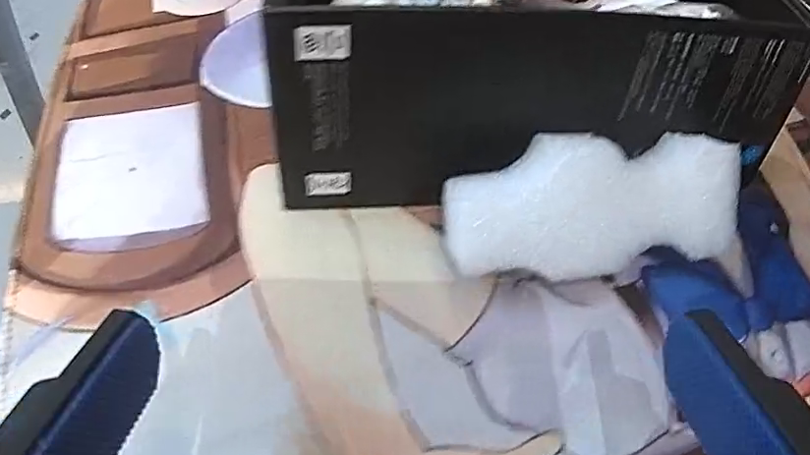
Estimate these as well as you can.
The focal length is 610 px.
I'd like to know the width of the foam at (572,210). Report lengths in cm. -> Something like 4.0 cm.
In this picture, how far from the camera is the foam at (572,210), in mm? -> Its depth is about 154 mm.
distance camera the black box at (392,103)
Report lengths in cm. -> It's about 16.4 cm away.
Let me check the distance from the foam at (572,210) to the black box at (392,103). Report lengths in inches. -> About 2.2 in, straight-line.
